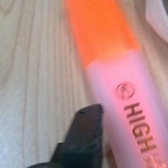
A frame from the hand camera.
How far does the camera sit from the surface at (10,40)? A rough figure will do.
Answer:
14 centimeters
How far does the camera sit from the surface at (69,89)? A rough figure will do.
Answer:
12 centimeters
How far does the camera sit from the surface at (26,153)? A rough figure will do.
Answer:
11 centimeters
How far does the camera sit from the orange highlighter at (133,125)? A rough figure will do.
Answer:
9 centimeters
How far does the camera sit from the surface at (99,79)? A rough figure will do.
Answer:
10 centimeters
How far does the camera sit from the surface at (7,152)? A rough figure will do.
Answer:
11 centimeters
